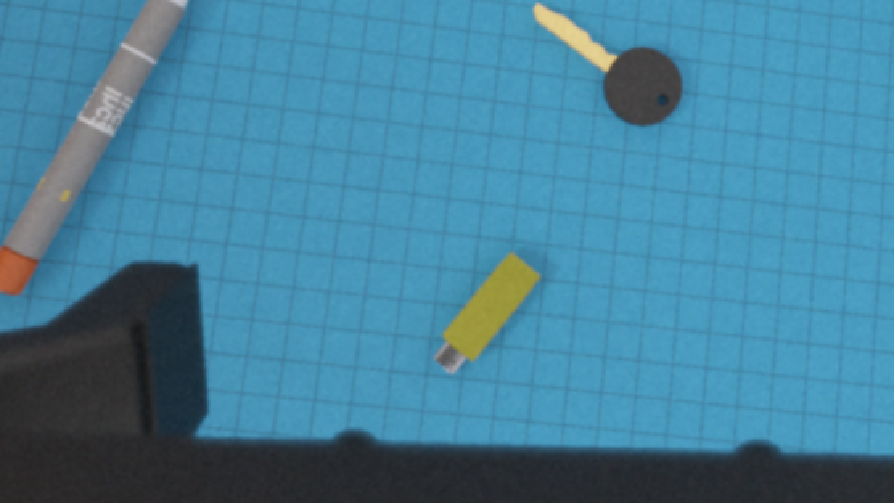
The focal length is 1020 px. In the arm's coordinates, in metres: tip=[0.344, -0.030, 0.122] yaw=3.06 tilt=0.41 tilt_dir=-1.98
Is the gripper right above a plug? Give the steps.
Plug: pixel (486, 312)
Spot straight below the gripper: (477, 308)
Offset right in the picture ≈ 0.003 m
Offset up in the picture ≈ -0.001 m
Picture right, in the arm's axes = (cos(yaw), sin(yaw)) = (cos(3.06), sin(3.06)) = (-0.997, 0.082)
Picture up, in the arm's axes = (-sin(yaw), cos(yaw)) = (-0.082, -0.997)
Move = offset right * picture right + offset up * picture up = 0.003 * (-0.997, 0.082) + (-0.001) * (-0.082, -0.997) = (-0.003, 0.001) m
Goal = tip + move = (0.344, -0.030) + (-0.003, 0.001) = (0.341, -0.029) m
Length of the move = sqrt((-0.003)^2 + 0.001^2) = 0.003 m
Lined up (within 0.02 m)? 0.003 < 0.02, so yes
